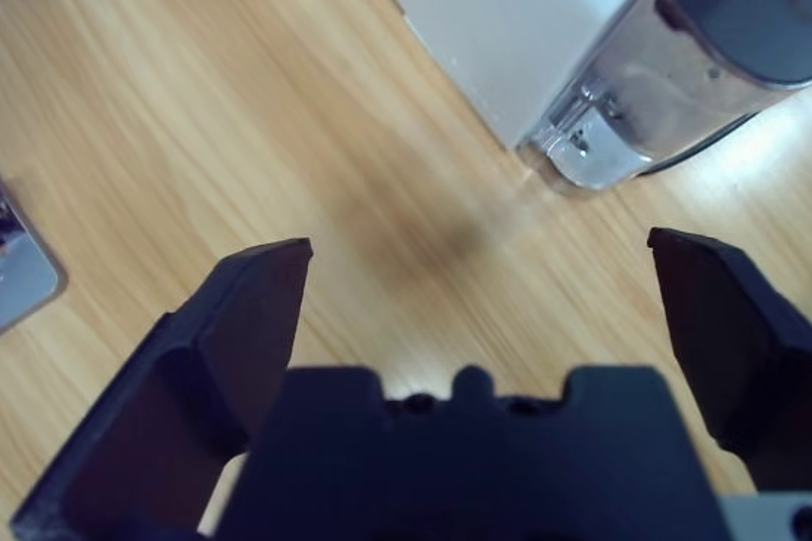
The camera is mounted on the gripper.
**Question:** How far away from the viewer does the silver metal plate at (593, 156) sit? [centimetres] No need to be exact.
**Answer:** approximately 26 cm

